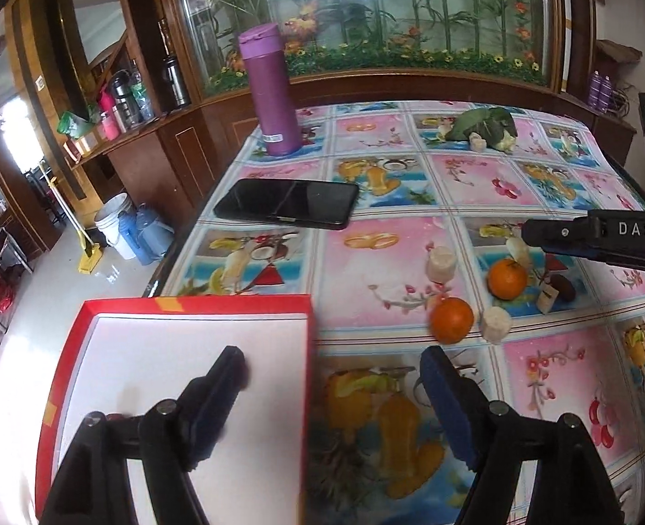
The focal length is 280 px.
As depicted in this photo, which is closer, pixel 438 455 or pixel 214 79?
pixel 438 455

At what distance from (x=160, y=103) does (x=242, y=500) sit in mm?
1612

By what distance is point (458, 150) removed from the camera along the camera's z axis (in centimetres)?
38.7

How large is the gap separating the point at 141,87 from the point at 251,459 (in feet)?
5.689

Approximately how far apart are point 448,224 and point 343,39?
1198 mm

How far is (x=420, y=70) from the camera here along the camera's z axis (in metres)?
0.972

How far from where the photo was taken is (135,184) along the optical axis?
4.343ft

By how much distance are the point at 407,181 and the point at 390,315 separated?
0.646ft

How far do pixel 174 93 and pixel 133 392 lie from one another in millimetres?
1557

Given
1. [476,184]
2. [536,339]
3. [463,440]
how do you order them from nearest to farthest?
1. [463,440]
2. [536,339]
3. [476,184]

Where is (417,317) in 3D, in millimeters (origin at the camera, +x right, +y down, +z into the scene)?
(75, 43, 210)

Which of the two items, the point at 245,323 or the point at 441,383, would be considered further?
the point at 245,323

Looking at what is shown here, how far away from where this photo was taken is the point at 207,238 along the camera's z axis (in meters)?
0.308

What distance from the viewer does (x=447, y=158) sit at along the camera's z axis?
36.7 cm

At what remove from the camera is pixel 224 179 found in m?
0.390

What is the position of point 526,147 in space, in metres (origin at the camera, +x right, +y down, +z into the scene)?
(0.370, -0.216, 0.385)

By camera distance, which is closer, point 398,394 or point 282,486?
point 282,486

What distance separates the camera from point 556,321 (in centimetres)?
17.8

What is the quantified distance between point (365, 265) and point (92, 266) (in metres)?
2.286

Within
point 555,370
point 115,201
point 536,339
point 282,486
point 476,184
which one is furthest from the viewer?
point 115,201

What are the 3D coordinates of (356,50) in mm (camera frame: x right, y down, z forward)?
(143, -960, 1003)

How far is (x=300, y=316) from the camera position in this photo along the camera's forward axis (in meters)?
0.204

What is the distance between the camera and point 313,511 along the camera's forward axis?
0.401 ft
